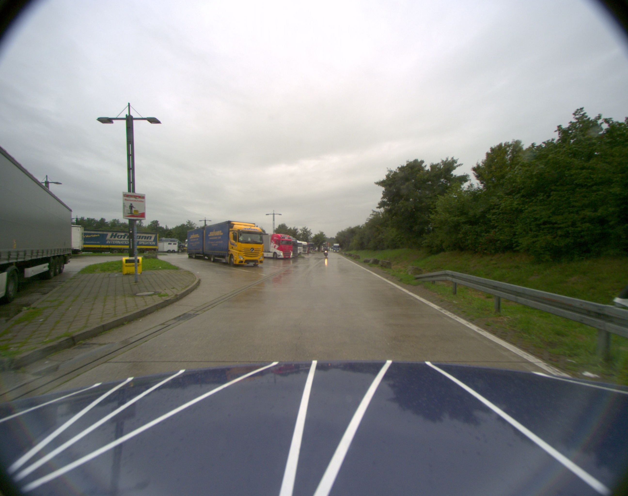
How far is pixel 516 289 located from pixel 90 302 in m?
13.3

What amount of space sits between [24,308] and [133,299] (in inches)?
103

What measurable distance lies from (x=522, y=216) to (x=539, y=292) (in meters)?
3.76

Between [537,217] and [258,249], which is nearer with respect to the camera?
[537,217]

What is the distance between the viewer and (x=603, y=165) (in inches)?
247

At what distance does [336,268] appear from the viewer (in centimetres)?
1788

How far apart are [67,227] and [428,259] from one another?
2331 centimetres

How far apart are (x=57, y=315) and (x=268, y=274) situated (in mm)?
9986

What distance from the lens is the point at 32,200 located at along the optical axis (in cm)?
763

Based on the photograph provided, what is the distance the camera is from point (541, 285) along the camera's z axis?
22.5 ft

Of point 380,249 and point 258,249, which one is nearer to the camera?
point 258,249

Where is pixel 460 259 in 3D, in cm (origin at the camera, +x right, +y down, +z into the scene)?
(844, 55, 1284)

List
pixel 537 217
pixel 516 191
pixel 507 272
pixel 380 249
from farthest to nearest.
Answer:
pixel 380 249 > pixel 516 191 > pixel 507 272 > pixel 537 217

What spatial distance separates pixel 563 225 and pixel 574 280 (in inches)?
68.3

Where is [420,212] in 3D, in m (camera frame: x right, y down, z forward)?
(10.62, -3.86, 22.12)

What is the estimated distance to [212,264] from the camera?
2130 centimetres

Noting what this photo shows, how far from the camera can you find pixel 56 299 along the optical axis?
6666 mm

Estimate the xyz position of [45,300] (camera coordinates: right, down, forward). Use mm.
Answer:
(-7885, 1460, 6448)

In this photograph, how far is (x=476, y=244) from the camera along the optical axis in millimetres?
11966

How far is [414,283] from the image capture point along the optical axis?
1018 centimetres

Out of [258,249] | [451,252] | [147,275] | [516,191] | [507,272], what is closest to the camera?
[507,272]

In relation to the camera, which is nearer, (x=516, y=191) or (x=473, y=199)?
(x=516, y=191)

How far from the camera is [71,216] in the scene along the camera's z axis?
46.6 feet
